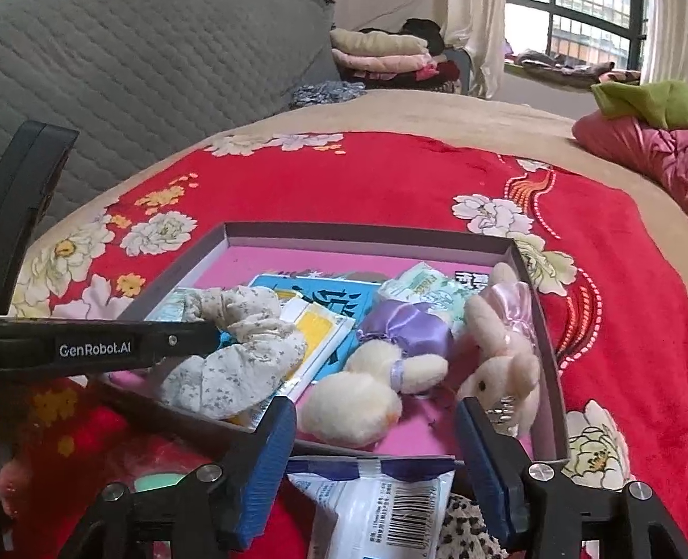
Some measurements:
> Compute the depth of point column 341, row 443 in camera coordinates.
5.9 inches
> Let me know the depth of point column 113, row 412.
7.5 inches
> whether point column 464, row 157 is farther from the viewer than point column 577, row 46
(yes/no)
no
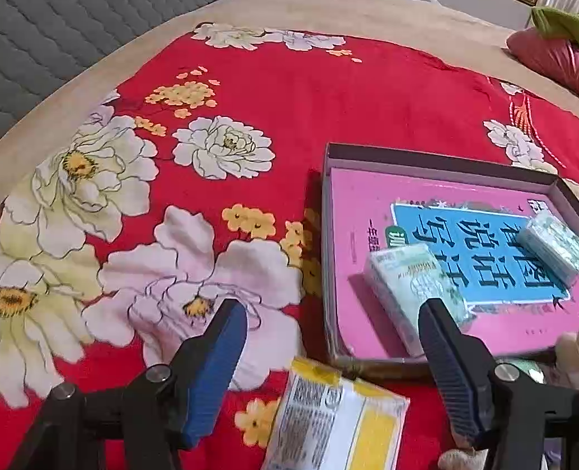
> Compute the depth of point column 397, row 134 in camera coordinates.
15.8 inches
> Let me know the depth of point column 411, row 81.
19.7 inches
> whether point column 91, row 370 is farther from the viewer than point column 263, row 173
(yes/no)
no
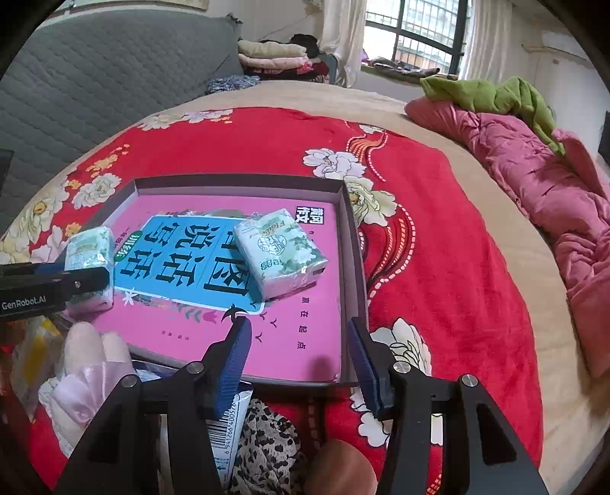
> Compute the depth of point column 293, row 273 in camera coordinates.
6.7 inches
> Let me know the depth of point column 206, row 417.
2.2 inches
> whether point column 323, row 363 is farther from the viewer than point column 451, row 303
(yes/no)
no
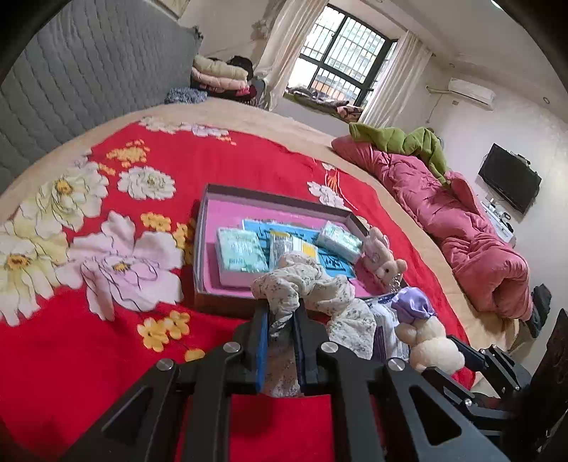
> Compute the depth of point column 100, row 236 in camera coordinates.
8.0 inches
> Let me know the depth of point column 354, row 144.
41.1 inches
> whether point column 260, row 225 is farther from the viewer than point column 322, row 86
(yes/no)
no
